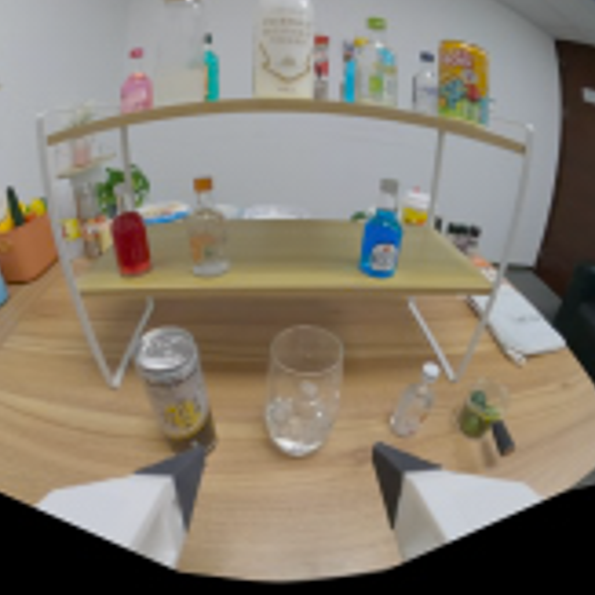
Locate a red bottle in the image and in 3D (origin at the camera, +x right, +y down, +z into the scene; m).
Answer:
(133, 242), at (-0.165, -0.056, 0.288)

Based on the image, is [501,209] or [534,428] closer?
[534,428]

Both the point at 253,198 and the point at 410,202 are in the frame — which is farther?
the point at 253,198

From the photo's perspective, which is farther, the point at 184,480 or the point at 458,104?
the point at 458,104

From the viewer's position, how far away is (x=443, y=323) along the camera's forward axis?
0.531 meters

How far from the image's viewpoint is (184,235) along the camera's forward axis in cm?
41.1

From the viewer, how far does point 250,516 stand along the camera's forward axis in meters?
0.250

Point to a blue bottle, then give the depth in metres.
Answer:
[381, 239], 0.301 metres

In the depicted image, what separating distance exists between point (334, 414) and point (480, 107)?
32.7 centimetres

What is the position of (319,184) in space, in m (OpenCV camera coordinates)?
(0.152, -0.757, 2.042)

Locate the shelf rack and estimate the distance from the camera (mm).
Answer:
[275, 275], 319 mm

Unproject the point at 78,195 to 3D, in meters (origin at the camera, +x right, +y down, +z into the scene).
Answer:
(-0.523, -0.248, 0.605)

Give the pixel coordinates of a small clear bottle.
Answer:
(414,399)

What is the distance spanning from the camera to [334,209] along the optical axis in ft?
7.039

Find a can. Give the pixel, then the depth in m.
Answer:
(173, 385), 0.235 m

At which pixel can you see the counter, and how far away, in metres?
[56, 407], 0.321 metres

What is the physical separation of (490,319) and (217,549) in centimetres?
55.5

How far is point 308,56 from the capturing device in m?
0.209

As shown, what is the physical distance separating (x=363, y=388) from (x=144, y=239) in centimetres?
32.0

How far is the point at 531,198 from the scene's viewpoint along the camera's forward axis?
2138 millimetres

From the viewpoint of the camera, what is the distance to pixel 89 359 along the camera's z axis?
408 millimetres

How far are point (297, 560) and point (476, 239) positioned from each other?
0.849 m

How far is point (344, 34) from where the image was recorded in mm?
1473
